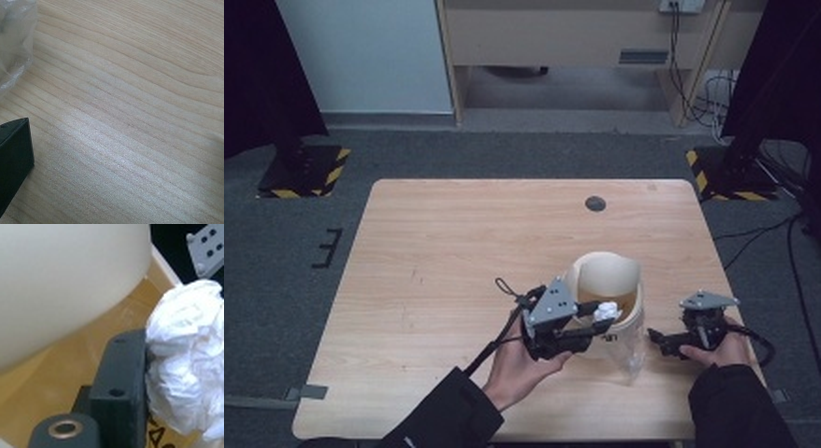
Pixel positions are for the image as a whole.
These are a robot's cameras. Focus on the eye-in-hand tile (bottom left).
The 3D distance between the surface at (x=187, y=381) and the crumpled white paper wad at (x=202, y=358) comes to 0.6 cm.
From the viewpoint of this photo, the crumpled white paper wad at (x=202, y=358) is 9.5 cm away.
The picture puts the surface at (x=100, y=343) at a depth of 20.4 cm.
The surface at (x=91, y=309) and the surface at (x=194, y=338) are 2.6 cm apart.
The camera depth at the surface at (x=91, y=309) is 10.2 cm.
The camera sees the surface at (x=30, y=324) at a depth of 9.3 cm.
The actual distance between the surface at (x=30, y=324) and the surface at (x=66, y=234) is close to 2.2 cm.
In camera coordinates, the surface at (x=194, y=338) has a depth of 9.5 cm.
